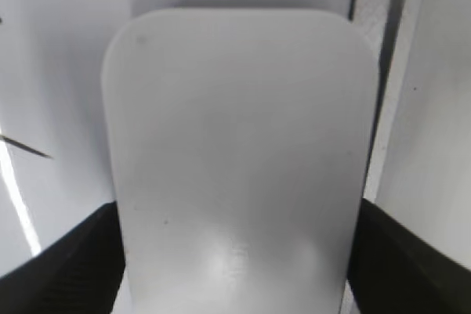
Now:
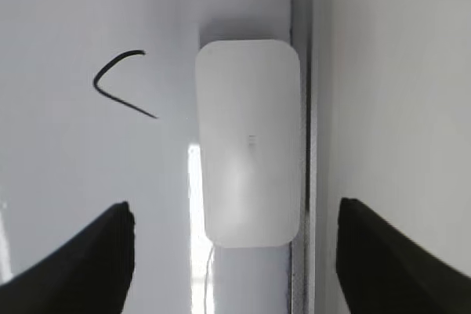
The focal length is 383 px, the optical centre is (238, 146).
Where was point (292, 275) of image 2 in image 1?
out of view
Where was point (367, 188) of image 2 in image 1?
hidden
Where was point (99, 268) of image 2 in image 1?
on the gripper
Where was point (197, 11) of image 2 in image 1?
out of view
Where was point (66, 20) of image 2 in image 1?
out of view
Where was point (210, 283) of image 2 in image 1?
out of view
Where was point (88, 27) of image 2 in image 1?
out of view
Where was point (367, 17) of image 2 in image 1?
out of view
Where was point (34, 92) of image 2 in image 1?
out of view
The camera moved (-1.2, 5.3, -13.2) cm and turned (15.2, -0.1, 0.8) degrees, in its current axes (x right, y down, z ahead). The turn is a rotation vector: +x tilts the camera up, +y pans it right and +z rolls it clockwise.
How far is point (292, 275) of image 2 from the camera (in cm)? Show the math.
In image 1: out of view, so can't triangulate
Estimated depth ≈ 27.5 cm
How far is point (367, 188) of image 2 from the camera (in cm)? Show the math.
In image 1: hidden, so can't triangulate
Estimated depth ≈ 27.6 cm
